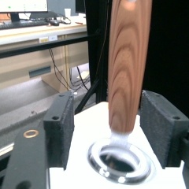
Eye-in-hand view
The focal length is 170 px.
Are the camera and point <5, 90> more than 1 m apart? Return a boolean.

True

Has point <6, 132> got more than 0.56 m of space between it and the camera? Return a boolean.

True

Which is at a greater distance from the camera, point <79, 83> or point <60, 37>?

point <79, 83>

